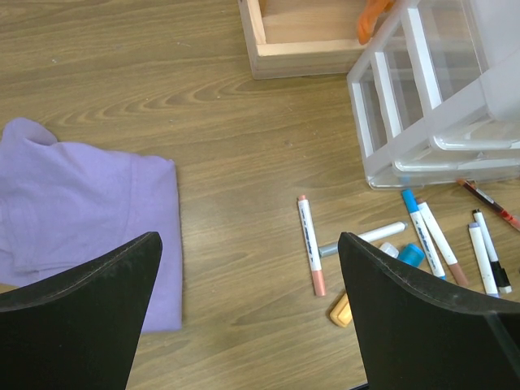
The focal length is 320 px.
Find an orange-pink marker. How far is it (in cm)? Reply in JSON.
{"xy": [307, 227], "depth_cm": 38.8}
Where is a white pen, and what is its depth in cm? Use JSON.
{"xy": [477, 240], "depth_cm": 41.6}
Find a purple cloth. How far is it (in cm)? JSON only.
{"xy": [76, 201], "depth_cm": 33.0}
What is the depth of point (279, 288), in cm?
37.6
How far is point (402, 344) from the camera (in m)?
0.083
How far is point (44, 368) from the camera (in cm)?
7.2
